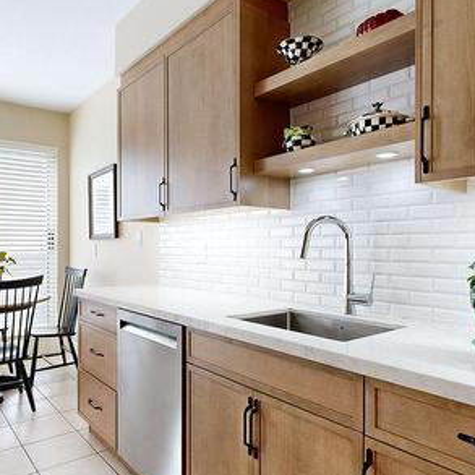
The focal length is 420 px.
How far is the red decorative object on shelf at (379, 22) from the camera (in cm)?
155.1
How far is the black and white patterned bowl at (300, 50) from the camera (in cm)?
185.6
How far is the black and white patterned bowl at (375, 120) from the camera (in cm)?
154.9
